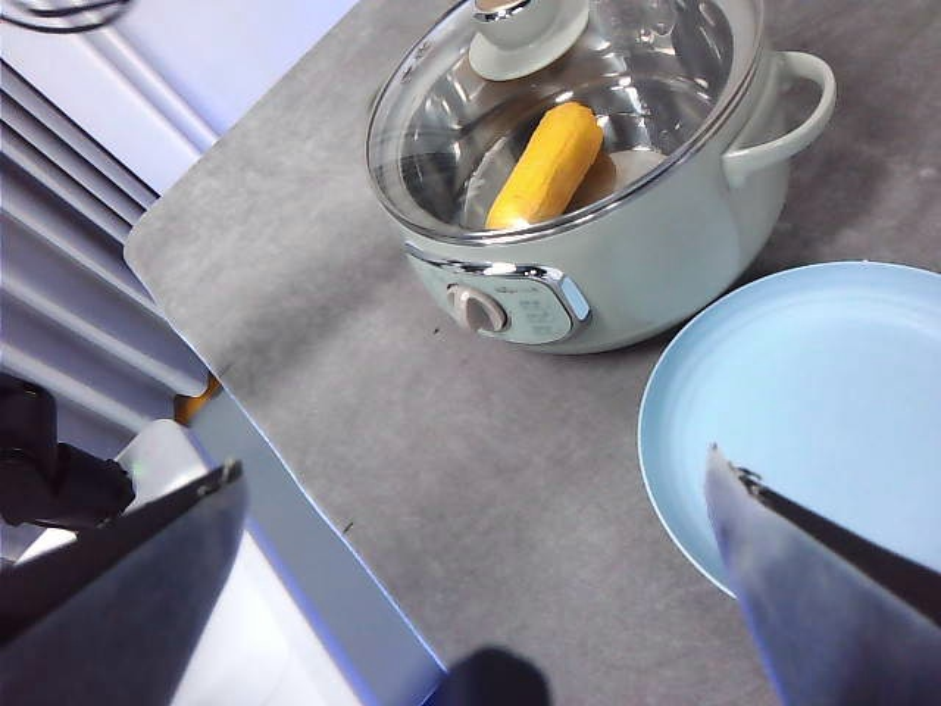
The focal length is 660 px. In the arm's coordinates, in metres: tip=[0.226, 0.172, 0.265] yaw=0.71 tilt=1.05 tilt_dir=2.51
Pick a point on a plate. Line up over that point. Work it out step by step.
Plate: at (824, 412)
Going straight down, the gripper lands at: (668, 693)
Offset right in the picture: about 0.105 m
Offset up in the picture: about 0.126 m
Picture right, in the arm's axes = (cos(yaw), sin(yaw)) = (cos(0.71), sin(0.71)) = (0.758, 0.652)
Picture up, in the arm's axes = (-sin(yaw), cos(yaw)) = (-0.652, 0.758)
Move = offset right * picture right + offset up * picture up = 0.105 * (0.758, 0.652) + 0.126 * (-0.652, 0.758) = (-0.003, 0.164) m
New position = tip + move = (0.226, 0.172) + (-0.003, 0.164) = (0.223, 0.336) m
Distance to move = sqrt((-0.003)^2 + 0.164^2) = 0.164 m
Lined up to begin with (within 0.02 m)? 0.164 >= 0.02, so no
